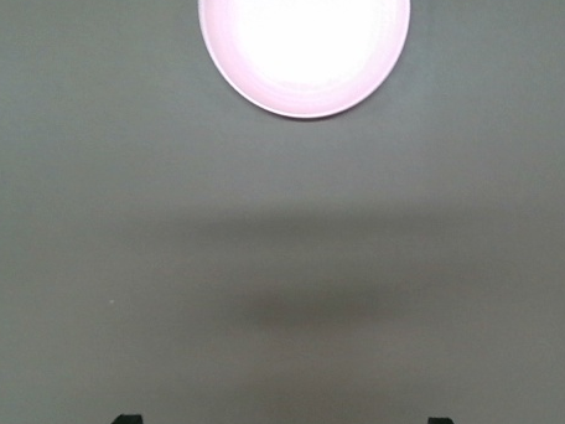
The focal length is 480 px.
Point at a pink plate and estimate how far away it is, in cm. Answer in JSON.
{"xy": [306, 19], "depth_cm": 46.5}
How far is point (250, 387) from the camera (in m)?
0.556
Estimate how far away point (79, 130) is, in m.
0.499
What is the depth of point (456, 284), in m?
0.525
